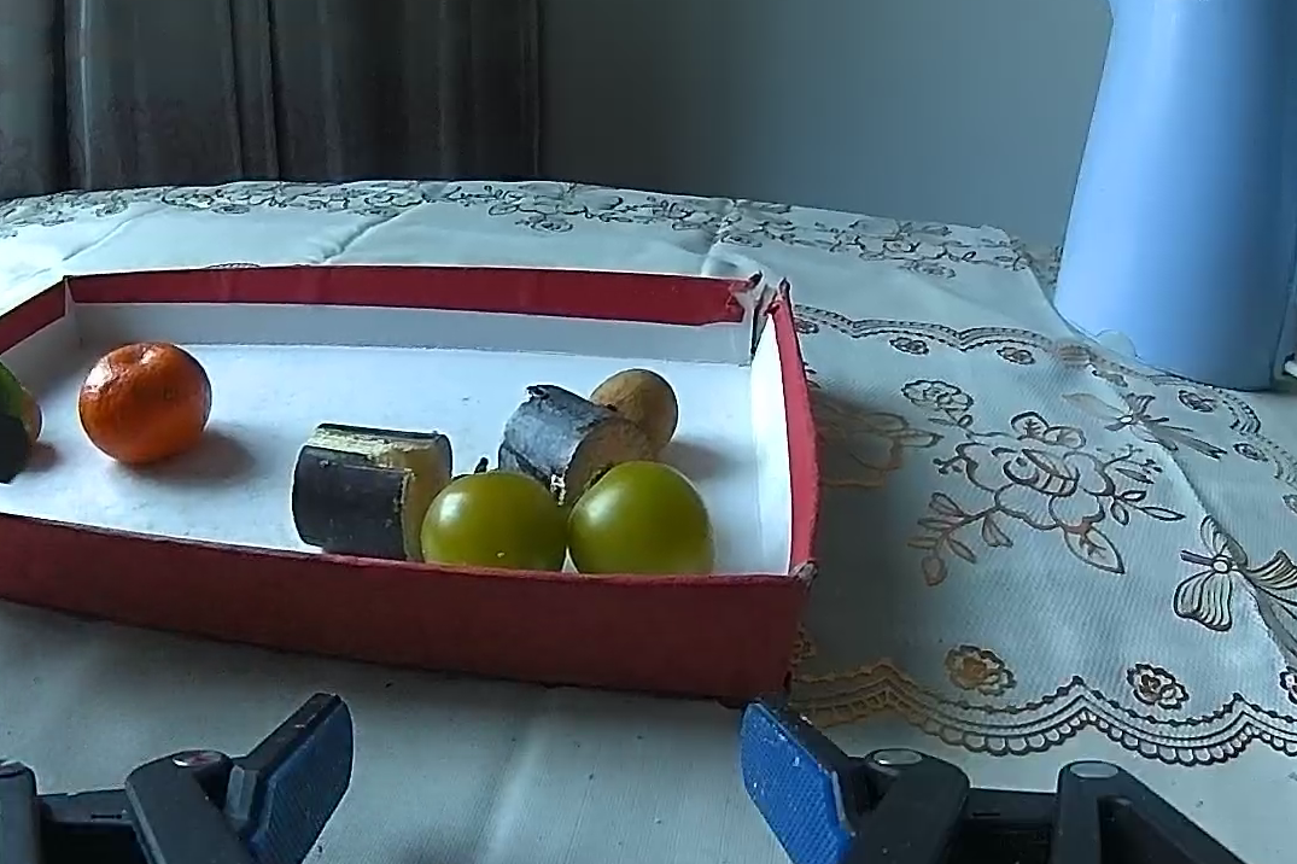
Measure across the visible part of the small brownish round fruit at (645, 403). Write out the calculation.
Actual span ~ 2.5 cm
Edge pixels: (612, 375), (675, 430)
Span in the image = sqrt((675 - 612)**2 + (430 - 375)**2) = 84 px
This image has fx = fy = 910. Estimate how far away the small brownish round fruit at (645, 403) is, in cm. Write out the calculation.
Distance = focal length * actual span / span in the image = 910 * 2.5 / 84 = 27.1 cm
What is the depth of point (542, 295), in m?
0.344
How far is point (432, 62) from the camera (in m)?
1.174
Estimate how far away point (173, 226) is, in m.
0.565
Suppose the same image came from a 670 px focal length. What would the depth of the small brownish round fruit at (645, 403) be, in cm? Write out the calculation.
Distance = focal length * actual span / span in the image = 670 * 2.5 / 84 = 19.9 cm
